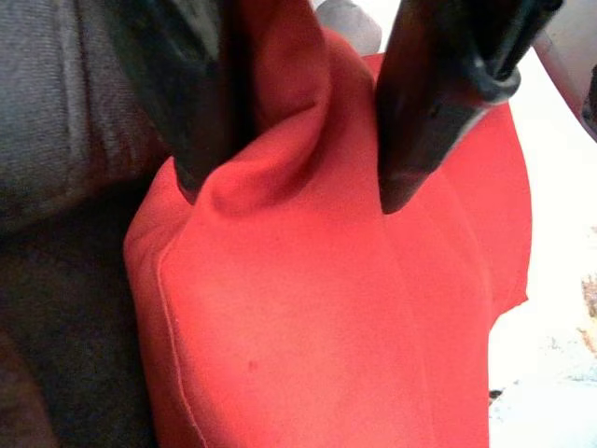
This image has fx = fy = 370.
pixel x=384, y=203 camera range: 80 mm
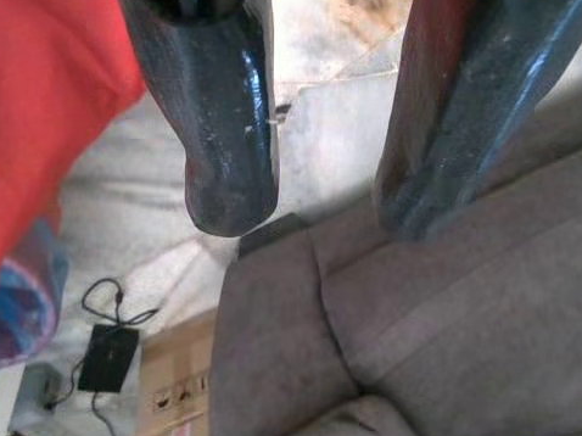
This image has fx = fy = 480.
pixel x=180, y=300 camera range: 1060 mm
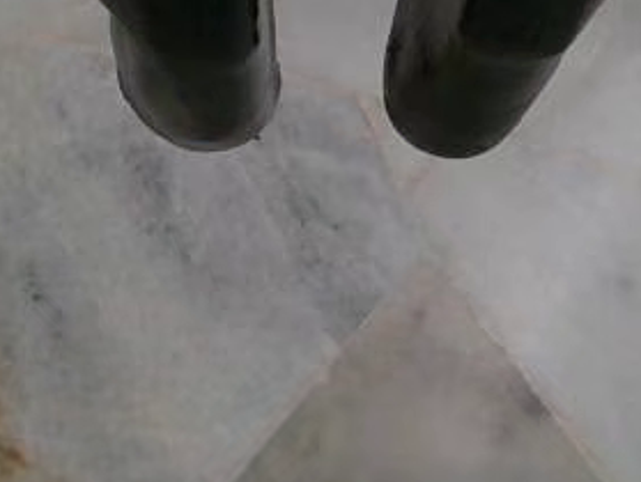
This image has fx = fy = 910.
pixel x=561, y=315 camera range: 654 mm
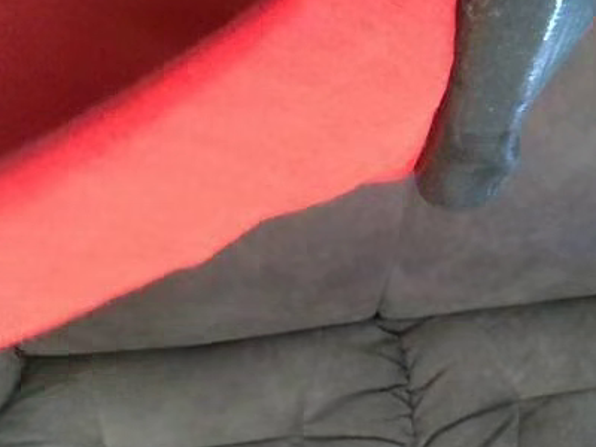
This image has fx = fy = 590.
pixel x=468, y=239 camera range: 649 mm
